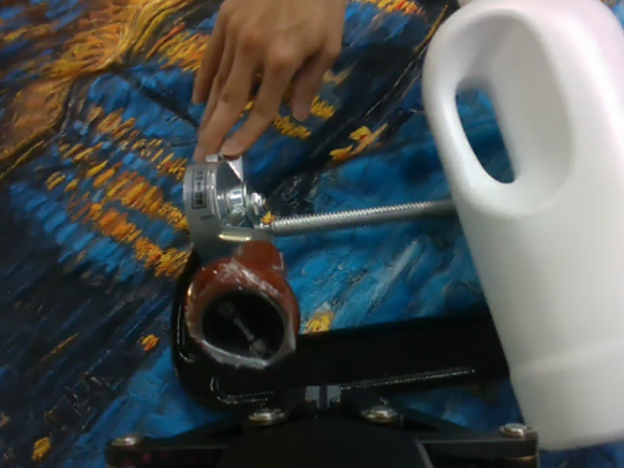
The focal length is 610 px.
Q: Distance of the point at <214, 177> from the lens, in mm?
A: 401 mm.
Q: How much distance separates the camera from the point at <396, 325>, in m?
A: 0.404 m.
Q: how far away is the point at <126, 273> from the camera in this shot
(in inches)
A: 18.8 in.
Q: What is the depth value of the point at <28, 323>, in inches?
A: 19.0 in.
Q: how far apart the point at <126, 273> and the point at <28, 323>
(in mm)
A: 84 mm.
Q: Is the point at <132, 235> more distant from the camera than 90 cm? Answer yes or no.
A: No.
